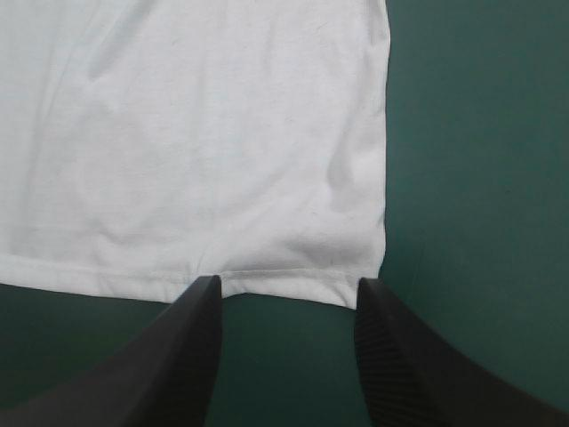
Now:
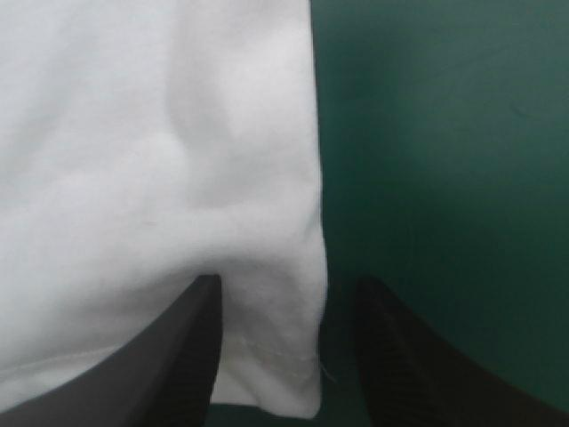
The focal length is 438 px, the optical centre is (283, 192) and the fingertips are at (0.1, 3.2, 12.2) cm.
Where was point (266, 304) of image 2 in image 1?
[357, 256]
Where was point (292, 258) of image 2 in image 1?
[371, 234]
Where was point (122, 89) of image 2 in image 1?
[310, 166]
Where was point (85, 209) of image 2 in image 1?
[288, 208]
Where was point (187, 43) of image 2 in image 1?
[339, 151]
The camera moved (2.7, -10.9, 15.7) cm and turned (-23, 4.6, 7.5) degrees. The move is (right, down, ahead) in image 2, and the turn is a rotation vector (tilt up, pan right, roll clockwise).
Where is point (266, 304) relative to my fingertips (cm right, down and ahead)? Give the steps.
In image 1: (357, 256)
Lens distortion: small
With the camera's turn undone = (357, 256) rotated by (23, -4.6, -7.5) degrees = (318, 70)
Shift in y = 70 - 304 = -234 px
Pixels from centre = 70 - 192 = -122 px
Depth = (focal length * move down - pixels from centre * move ahead) / shift = (438 * (-10.9) - (-122) * 15.7) / (-234) = (-4774.2 - (-1915.4)) / (-234) = -2858.8 / (-234) = 12.2 cm
Right of the camera = (x - centre x) * depth / focal length = (266 - 283) * 12.2 / 438 = -0.5 cm
Down from the camera = (y - centre y) * depth / focal length = (304 - 192) * 12.2 / 438 = 3.1 cm
Offset = (right, down, depth) - fingertips = (-0.5, 3.1, 12.2) - (0.1, 3.2, 12.2) = (-0.6, -0.1, 0.0) cm
If I closed now, would that point be between the fingertips? yes
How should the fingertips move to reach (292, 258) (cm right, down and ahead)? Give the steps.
In image 1: (371, 234)
Lens distortion: small
With the camera's turn undone = (371, 234) rotated by (23, -4.6, -7.5) degrees = (331, 45)
Shift in y = 45 - 258 = -213 px
Pixels from centre = 45 - 192 = -147 px
Depth = (focal length * move down - pixels from centre * move ahead) / shift = (438 * (-10.9) - (-147) * 15.7) / (-213) = (-4774.2 - (-2307.9)) / (-213) = -2466.3 / (-213) = 11.6 cm
Right of the camera = (x - centre x) * depth / focal length = (292 - 283) * 11.6 / 438 = 0.2 cm
Down from the camera = (y - centre y) * depth / focal length = (258 - 192) * 11.6 / 438 = 1.7 cm
Offset = (right, down, depth) - fingertips = (0.2, 1.7, 11.6) - (0.1, 3.2, 12.2) = (0.1, -1.5, -0.6) cm
If I closed now, would that point be between the fingertips? maybe
